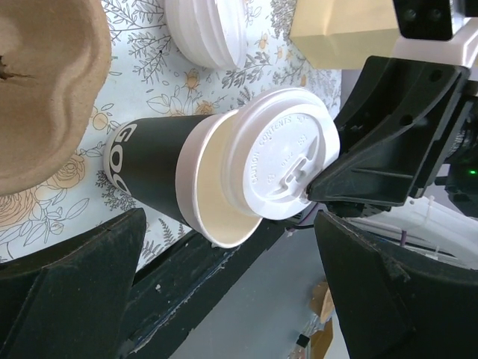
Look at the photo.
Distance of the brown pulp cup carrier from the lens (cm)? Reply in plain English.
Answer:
I'd estimate 13.4 cm.
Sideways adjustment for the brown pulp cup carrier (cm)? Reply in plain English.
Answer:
Close to 8.1 cm to the left.
